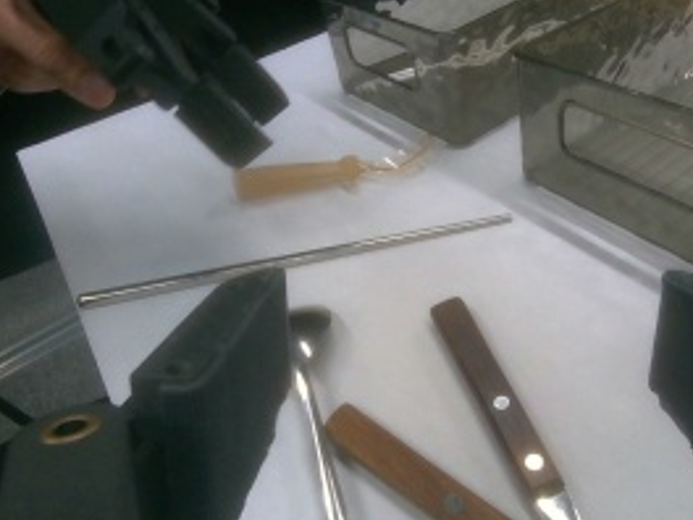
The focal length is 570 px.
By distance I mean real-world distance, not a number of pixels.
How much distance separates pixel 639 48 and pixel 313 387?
280 millimetres

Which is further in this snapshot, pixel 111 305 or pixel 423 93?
pixel 423 93

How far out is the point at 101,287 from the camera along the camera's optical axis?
1.122ft

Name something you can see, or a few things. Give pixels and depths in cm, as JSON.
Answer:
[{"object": "metal spoon", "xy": [316, 411], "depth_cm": 23.8}]

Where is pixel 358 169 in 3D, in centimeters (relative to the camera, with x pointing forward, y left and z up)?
(36.4, -0.8, 5.7)

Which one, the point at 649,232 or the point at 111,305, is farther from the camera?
the point at 111,305

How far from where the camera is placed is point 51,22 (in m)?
0.267

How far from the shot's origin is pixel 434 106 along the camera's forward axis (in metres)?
0.361

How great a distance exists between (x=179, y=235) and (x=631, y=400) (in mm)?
271

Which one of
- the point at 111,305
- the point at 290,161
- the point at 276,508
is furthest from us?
the point at 290,161

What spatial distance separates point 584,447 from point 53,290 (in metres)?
1.467

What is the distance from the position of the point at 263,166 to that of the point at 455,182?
12.4 centimetres

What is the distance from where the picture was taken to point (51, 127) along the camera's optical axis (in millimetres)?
1259

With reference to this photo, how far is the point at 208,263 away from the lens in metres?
0.336

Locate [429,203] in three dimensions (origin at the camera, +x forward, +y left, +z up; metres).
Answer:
(0.330, -0.049, 0.033)

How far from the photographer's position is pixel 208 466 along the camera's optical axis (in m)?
0.071

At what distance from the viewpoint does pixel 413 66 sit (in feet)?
1.174

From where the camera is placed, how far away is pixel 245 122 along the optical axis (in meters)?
0.273
